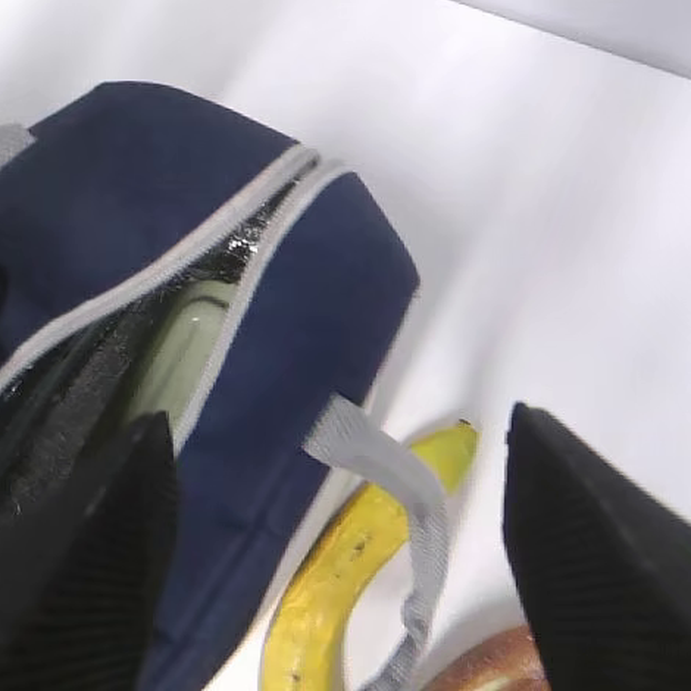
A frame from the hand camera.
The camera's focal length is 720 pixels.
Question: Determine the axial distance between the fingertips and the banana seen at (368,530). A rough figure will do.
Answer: 20 cm

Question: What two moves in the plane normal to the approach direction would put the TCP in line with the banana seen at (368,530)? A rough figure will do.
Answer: right: 2 cm / down: 19 cm

